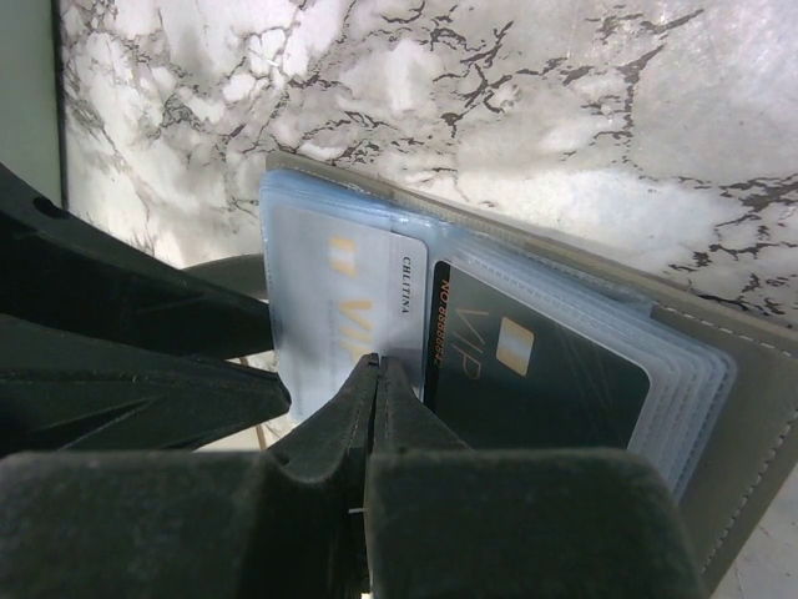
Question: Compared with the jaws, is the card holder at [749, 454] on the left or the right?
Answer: right

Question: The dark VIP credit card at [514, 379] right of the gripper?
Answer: yes

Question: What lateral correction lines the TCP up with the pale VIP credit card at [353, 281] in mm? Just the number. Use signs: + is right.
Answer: -9

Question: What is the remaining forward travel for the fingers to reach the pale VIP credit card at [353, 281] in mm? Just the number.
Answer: 16

